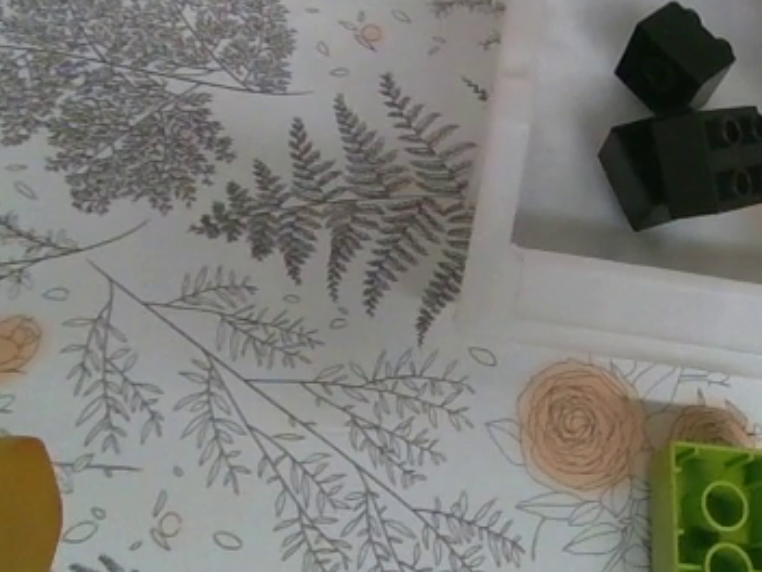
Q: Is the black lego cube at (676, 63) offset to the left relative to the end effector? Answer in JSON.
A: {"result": false}
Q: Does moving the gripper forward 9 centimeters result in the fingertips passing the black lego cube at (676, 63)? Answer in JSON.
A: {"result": false}
